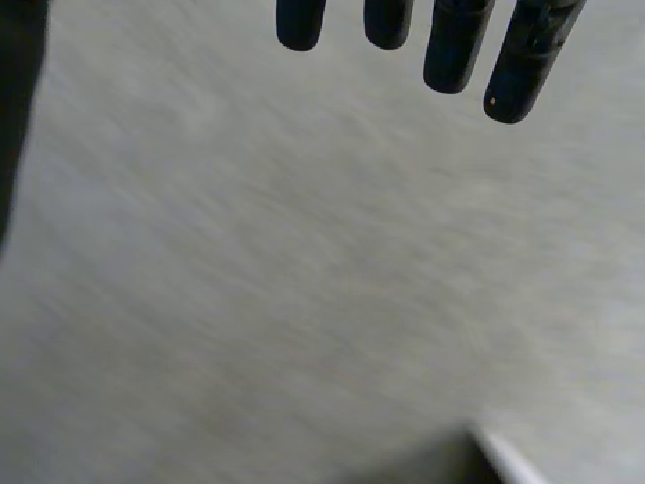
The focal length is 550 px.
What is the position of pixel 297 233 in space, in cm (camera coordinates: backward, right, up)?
(-77.5, -3.6, 1.2)

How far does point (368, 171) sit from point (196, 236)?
251mm

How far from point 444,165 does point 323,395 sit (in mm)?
438

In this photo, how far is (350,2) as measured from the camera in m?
0.645

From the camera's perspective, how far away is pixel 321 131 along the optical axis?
71.2cm

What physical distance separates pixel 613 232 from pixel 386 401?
1.565 feet

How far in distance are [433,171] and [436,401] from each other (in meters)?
0.465

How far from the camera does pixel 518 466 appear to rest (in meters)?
1.108

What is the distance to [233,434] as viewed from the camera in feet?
3.066

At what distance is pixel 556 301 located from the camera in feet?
3.211

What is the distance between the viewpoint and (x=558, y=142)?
2.685 ft

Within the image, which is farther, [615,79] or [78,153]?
[615,79]

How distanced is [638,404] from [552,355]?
31.0 cm

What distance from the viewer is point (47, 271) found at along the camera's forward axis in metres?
0.700

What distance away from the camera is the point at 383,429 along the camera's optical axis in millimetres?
1026

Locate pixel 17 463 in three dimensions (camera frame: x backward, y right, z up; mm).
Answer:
(-845, -495, -361)

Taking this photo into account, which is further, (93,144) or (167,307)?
(167,307)

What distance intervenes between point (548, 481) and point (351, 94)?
40.20 inches

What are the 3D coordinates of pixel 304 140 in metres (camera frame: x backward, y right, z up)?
(-0.712, -0.024, 0.132)

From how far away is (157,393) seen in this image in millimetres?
847

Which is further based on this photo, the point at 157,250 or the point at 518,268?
the point at 518,268
